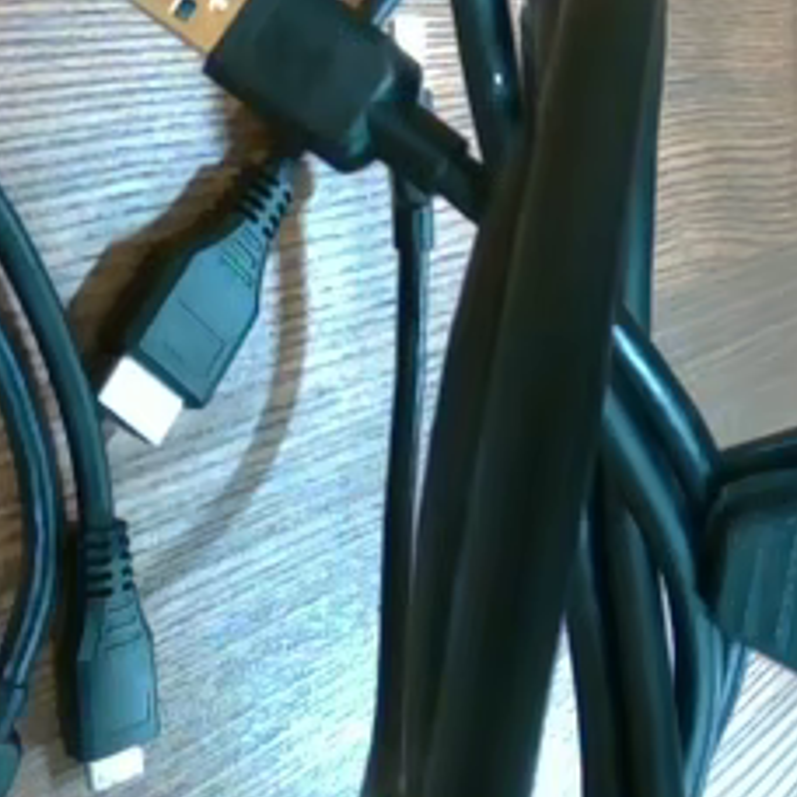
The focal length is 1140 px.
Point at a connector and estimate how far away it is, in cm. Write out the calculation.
Pixel: (110, 683)
Endpoints: (64, 653), (152, 653)
Apparent size = 152 - 64 = 88 px
True size ≈ 1.4 cm
Depth = focal length · true size / apparent size = 1140 · 1.4 / 88 = 18.1 cm
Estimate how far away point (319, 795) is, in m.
0.23
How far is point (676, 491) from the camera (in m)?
0.12
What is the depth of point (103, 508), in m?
0.18
